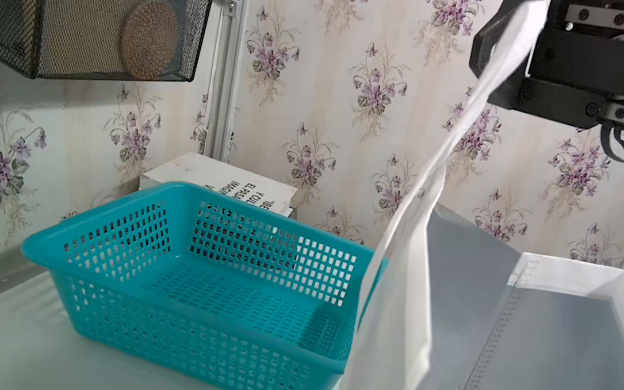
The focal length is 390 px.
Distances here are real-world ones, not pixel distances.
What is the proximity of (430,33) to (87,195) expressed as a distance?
65.3 cm

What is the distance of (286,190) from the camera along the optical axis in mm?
773

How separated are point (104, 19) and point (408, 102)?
0.532 metres

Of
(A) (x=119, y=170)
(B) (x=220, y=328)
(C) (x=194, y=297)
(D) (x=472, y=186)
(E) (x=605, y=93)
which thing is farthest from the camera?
(D) (x=472, y=186)

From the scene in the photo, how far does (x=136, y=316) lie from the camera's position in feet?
1.356

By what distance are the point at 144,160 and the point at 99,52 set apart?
0.962 ft

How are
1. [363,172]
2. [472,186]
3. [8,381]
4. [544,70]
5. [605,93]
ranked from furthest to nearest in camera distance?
[363,172] → [472,186] → [8,381] → [544,70] → [605,93]

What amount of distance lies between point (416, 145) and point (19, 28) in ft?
2.071

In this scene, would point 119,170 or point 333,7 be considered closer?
point 119,170

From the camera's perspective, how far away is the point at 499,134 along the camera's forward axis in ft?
2.494

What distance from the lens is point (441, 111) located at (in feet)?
2.579

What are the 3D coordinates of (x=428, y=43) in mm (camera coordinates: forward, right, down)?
(765, 237, -282)

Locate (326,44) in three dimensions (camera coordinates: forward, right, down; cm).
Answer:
(82.7, 3.8, -28.8)

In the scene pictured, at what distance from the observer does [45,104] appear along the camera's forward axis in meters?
0.566

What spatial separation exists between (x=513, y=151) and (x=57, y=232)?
756 mm

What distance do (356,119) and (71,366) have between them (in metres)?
0.621

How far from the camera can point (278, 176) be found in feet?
3.042

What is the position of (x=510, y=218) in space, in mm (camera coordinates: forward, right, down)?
(788, 440, 48)

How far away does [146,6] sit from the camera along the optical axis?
1.730 ft

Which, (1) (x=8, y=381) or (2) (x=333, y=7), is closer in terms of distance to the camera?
(1) (x=8, y=381)

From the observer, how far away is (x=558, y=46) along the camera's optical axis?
8.55 inches

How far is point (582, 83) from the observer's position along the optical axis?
21.2 centimetres
